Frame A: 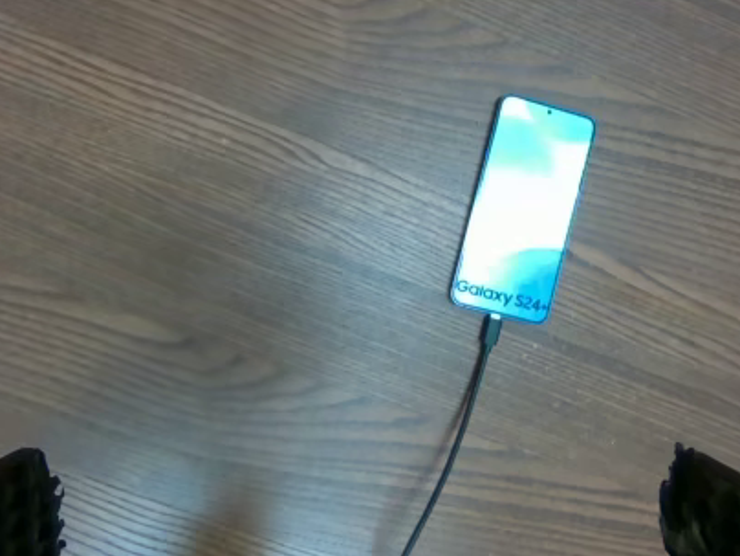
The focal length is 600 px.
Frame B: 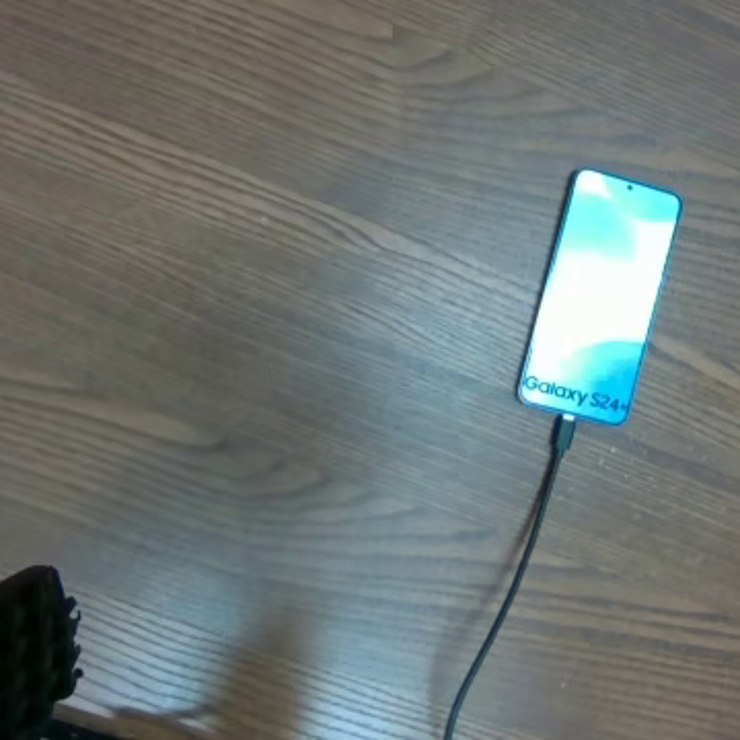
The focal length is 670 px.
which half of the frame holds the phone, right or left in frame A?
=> right
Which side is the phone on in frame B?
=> right
